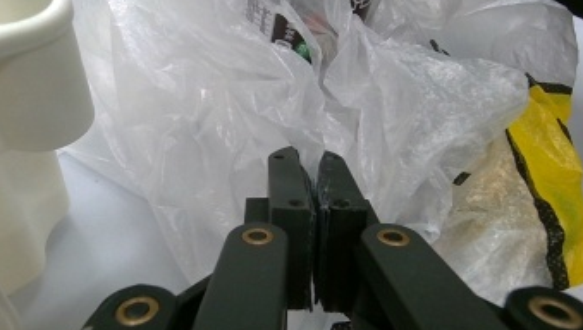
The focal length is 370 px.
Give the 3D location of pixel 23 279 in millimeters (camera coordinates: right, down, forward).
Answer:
(-75, 32, 98)

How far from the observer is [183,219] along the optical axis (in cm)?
11.1

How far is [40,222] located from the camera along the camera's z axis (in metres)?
0.101

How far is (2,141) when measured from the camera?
64 millimetres

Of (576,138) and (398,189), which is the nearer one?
(398,189)

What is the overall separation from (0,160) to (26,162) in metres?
0.012

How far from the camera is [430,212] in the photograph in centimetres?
8.9

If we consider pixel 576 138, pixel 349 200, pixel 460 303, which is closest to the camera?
pixel 460 303

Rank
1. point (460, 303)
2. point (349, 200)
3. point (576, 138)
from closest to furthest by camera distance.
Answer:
1. point (460, 303)
2. point (349, 200)
3. point (576, 138)

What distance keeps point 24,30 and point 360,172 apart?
72mm

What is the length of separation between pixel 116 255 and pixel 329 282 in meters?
0.075

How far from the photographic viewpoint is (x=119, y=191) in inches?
5.08

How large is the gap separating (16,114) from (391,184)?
0.077 metres

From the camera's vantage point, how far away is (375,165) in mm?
91

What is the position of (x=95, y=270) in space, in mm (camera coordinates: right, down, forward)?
(-60, 33, 110)

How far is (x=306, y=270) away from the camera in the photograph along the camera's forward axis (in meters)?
0.072

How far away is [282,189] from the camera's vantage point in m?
0.077

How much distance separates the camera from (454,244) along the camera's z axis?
0.293 ft

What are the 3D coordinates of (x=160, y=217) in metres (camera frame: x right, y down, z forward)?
(-0.041, 0.017, 0.115)

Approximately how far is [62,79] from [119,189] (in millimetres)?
75

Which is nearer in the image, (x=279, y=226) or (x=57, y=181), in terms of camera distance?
(x=279, y=226)

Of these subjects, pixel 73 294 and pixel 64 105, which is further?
pixel 73 294
